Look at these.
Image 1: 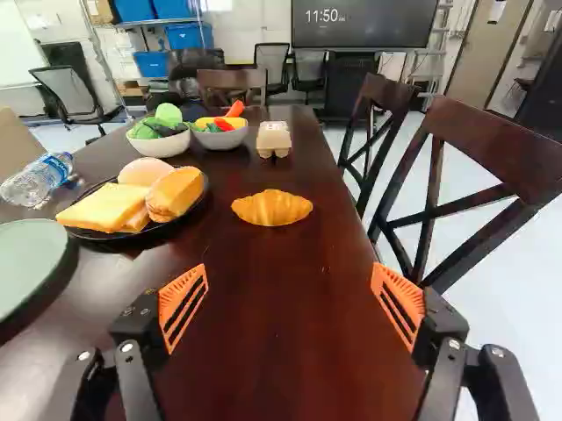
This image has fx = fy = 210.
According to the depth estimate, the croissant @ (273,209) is thirty-six centimetres from the camera.
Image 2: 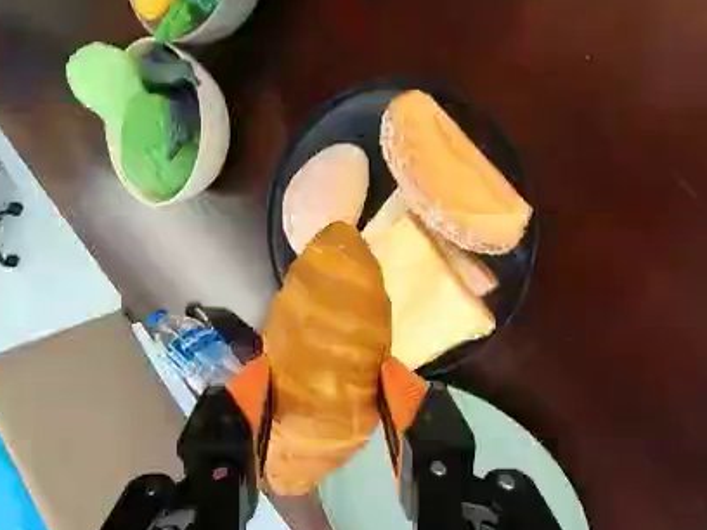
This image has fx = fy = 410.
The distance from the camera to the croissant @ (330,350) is sixteen centimetres.
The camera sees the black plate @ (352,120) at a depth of thirty-eight centimetres.
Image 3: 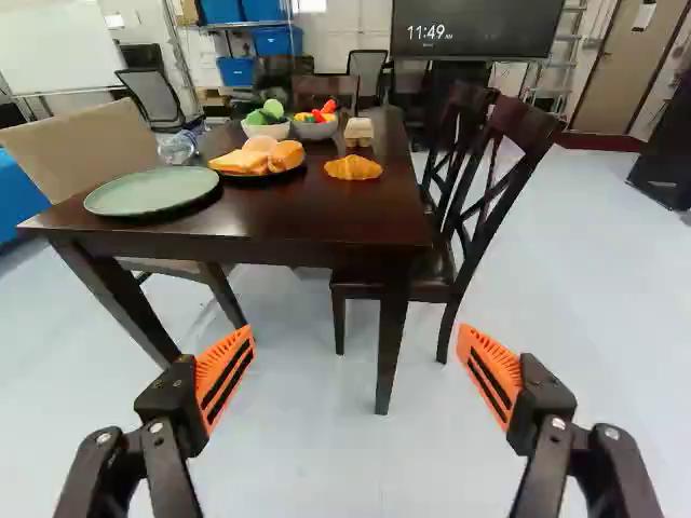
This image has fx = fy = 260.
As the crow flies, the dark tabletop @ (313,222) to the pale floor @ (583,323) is one hundred thirty-four centimetres.
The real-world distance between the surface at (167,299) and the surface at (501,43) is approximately three hundred eighty-six centimetres.
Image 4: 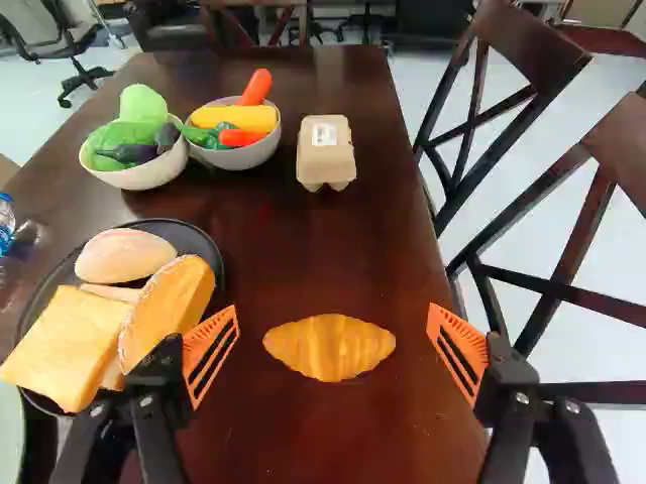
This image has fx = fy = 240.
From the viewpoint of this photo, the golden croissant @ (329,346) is twenty-four centimetres away.
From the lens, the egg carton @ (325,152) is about thirty-eight centimetres away.
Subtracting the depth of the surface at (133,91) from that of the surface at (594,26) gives two hundred fifty-six centimetres.
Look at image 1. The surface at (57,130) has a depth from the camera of three hundred twenty-one centimetres.
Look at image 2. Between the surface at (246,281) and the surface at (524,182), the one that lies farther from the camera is the surface at (246,281).
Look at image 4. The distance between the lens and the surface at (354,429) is twenty-five centimetres.
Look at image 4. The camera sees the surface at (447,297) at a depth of thirty-two centimetres.
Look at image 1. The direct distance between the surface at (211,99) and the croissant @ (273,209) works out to one hundred three centimetres.
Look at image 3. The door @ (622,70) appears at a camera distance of three hundred forty-three centimetres.
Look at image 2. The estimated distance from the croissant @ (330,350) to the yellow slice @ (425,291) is eighteen centimetres.
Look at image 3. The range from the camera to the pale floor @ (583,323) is one hundred sixteen centimetres.
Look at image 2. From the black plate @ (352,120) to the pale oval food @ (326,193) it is eight centimetres.
